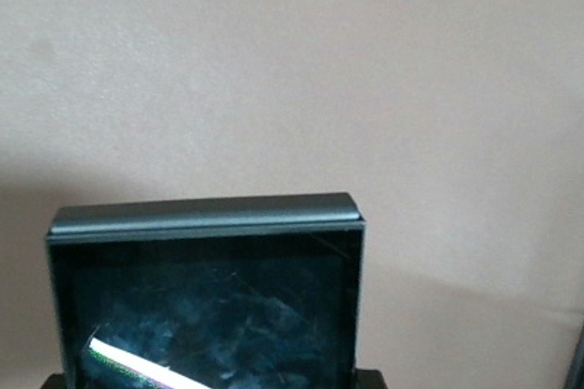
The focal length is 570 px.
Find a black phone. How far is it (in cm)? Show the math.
Pixel: (208, 313)
Edges: (63, 360), (356, 342)
Size in the image = √((356 − 63)² + (360 − 342)²) = 294 px
Physical size ≈ 7.2 cm
Distance = focal length × physical size / size in the image = 570 × 7.2 / 294 = 14.0 cm
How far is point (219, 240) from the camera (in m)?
0.130
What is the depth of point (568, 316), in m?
0.401
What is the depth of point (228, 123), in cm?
26.1
